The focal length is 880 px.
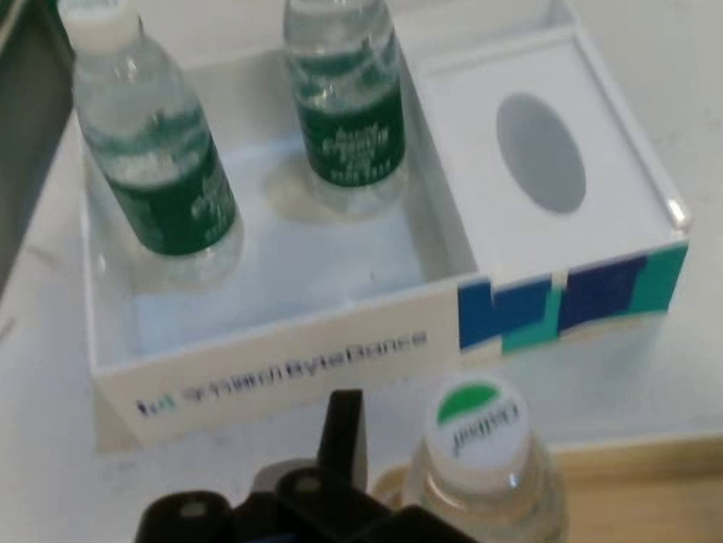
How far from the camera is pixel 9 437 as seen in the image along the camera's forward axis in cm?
50.1

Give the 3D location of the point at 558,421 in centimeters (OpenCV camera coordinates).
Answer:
(10.4, 7.9, 46.5)

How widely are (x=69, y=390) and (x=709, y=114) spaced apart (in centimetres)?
43.0

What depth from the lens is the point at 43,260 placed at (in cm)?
56.9

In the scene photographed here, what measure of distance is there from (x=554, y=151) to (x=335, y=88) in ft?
0.405

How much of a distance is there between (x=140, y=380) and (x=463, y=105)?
0.745 feet

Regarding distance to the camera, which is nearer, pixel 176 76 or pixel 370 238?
pixel 176 76

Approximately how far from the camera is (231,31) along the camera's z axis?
0.669 m

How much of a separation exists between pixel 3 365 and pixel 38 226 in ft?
0.334

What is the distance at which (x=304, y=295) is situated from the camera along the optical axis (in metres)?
0.527

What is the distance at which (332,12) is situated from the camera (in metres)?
0.435

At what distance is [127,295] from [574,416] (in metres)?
0.261

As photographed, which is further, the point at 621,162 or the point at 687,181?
the point at 687,181

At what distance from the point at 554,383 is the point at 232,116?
10.34 inches

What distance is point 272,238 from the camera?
553 mm

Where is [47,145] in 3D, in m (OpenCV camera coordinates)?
(-0.358, -0.145, 1.028)

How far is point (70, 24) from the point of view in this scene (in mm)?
392

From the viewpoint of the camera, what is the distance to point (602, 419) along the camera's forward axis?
1.519 ft

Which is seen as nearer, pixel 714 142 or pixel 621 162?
pixel 621 162

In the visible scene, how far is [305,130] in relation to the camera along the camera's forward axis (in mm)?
501

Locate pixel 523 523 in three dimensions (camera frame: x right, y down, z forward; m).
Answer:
(0.053, 0.082, 0.287)
